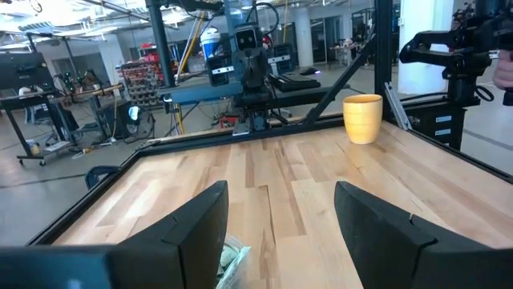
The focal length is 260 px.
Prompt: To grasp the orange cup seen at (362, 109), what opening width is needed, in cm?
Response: ~8.4 cm

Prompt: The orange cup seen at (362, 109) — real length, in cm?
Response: ~12.4 cm

